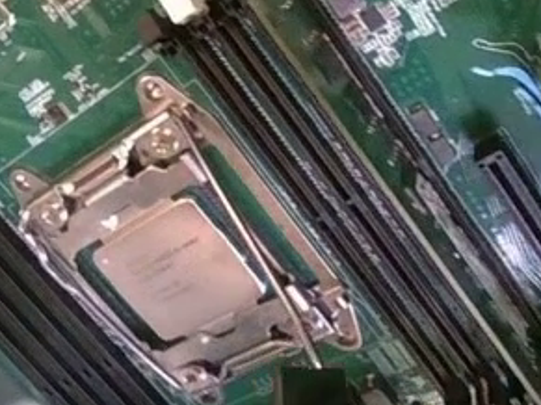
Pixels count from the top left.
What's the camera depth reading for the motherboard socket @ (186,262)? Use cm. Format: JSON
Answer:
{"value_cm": 21.5}
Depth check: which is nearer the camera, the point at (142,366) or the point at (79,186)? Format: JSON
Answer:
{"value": "point at (79,186)"}
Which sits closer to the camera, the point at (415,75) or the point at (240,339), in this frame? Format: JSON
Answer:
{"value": "point at (415,75)"}
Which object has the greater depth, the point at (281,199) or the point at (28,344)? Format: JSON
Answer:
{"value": "point at (28,344)"}
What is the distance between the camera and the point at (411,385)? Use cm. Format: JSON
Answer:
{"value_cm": 23.1}
